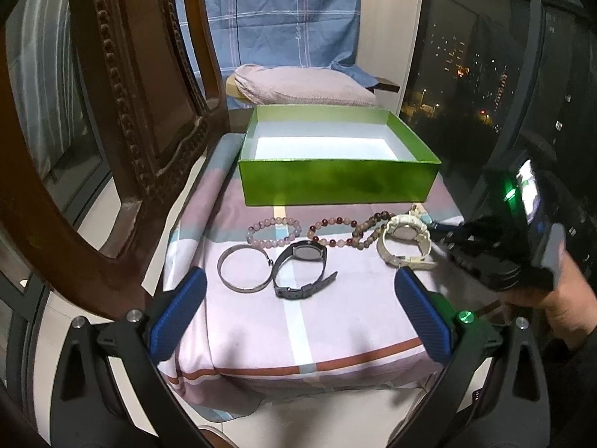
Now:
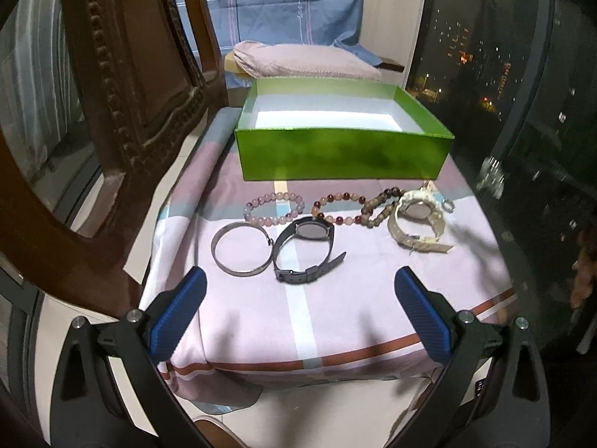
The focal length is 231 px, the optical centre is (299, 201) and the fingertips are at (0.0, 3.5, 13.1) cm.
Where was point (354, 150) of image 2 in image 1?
[347, 177]
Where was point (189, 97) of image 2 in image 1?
[195, 127]
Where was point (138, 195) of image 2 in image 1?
[153, 220]
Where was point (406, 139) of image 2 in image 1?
[396, 166]
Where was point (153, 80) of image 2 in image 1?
[163, 113]
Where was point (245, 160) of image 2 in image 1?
[247, 187]
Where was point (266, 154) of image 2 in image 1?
[266, 181]
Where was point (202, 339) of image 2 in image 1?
[210, 347]
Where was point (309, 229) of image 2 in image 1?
[305, 251]
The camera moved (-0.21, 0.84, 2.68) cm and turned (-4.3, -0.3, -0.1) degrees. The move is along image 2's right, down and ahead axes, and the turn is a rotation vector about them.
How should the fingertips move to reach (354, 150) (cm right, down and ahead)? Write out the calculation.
Same point in image 1: (347, 177)
Lens distortion: too large to triangulate
Depth by eye ≈ 25.7 cm
Right of the camera ≈ 6.3 cm
Down from the camera ≈ -5.9 cm
From the fingertips = (right, down, depth) - fingertips = (6.3, -5.9, 25.7) - (0.0, 3.5, 13.1) = (6.3, -9.4, 12.6) cm
Between the fingers? no
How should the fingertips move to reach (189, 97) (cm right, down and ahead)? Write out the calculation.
Same point in image 1: (195, 127)
Lens distortion: too large to triangulate
Depth by eye ≈ 24.4 cm
Right of the camera ≈ -13.7 cm
Down from the camera ≈ -13.0 cm
From the fingertips = (right, down, depth) - fingertips = (-13.7, -13.0, 24.4) - (0.0, 3.5, 13.1) = (-13.7, -16.5, 11.3) cm
Between the fingers? no
